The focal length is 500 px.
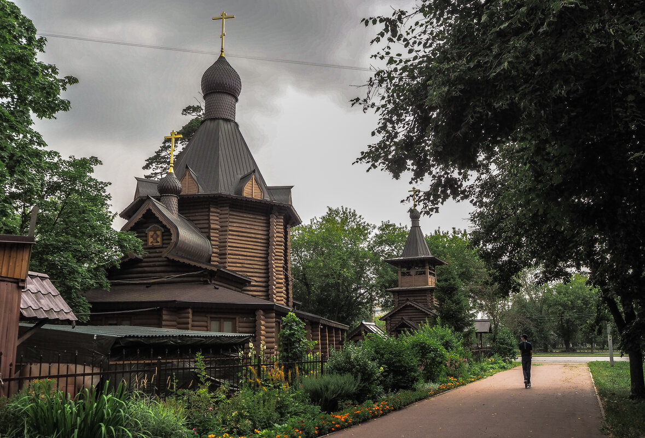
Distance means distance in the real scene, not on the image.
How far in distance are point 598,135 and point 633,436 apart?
16.5ft

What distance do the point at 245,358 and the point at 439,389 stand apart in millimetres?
7656

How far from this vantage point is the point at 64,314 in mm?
7973

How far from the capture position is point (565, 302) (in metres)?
74.0

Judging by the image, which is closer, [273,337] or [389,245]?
[273,337]

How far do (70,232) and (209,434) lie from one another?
43.1 feet

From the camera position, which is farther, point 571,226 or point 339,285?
point 339,285

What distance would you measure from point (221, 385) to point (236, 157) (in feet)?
66.6

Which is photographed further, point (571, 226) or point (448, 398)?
point (448, 398)

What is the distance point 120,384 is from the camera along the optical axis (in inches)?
272

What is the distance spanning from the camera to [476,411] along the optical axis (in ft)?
39.3

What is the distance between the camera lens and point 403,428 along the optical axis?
32.3 ft

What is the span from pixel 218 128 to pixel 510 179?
20807 mm

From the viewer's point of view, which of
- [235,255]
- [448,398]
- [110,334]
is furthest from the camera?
[235,255]

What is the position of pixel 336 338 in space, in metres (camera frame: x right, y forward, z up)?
(0.96, 33.91, -8.04)

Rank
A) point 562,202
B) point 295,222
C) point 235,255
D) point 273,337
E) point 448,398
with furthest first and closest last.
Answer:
1. point 295,222
2. point 235,255
3. point 273,337
4. point 448,398
5. point 562,202

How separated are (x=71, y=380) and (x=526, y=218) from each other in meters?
9.64

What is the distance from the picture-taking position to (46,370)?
28.2ft

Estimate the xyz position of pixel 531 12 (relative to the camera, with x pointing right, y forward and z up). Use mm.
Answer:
(2964, 7133, 2925)

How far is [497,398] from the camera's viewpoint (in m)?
14.3

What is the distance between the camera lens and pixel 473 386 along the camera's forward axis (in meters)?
18.7

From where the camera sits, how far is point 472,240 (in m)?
16.5

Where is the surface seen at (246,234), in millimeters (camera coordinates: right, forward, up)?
(-3957, 26172, -826)
